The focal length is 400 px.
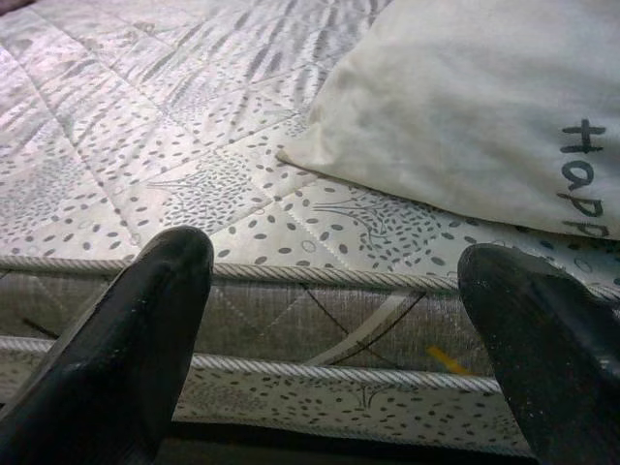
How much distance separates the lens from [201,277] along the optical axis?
0.306 feet

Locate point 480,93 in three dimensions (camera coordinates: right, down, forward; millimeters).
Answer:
(88, -73, 206)

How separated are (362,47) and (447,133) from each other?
8.4 cm

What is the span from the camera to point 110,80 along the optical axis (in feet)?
1.650

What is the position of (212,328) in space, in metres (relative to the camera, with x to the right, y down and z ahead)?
(-0.067, 0.065, 0.265)

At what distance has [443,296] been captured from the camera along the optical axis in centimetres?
23.6

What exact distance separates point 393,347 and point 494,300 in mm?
174

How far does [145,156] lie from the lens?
36.4cm

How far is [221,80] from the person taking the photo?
1.548 ft

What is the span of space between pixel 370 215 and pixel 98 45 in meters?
0.582

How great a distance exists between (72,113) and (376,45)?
14.44 inches

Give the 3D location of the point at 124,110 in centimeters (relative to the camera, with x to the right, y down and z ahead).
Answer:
(-20.8, -13.5, 43.6)

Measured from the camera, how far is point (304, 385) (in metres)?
0.287

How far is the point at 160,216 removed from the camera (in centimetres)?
30.1

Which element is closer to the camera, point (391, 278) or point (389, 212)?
point (391, 278)

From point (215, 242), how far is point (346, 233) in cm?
9.1

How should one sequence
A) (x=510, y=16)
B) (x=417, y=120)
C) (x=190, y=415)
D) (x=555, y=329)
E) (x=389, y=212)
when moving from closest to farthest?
(x=555, y=329) < (x=510, y=16) < (x=417, y=120) < (x=389, y=212) < (x=190, y=415)

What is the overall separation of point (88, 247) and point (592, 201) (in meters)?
0.314

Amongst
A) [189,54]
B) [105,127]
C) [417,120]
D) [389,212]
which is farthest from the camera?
[189,54]

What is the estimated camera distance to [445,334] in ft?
0.783

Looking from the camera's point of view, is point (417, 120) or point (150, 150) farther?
point (150, 150)

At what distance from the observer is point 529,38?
19.3 cm

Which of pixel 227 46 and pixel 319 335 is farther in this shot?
pixel 227 46
